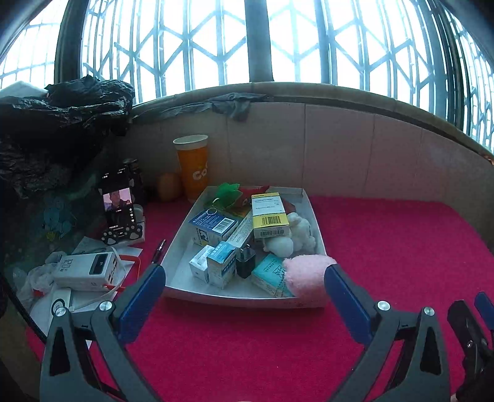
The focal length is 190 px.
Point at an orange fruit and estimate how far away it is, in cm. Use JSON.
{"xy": [169, 186], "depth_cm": 47.8}
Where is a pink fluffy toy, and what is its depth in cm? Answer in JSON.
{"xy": [306, 274], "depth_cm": 21.3}
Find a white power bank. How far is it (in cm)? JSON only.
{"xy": [86, 269], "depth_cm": 24.0}
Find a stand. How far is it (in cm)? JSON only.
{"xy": [129, 234], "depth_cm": 35.1}
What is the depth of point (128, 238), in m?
0.35
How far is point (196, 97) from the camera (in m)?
0.43
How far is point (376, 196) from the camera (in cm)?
48.2
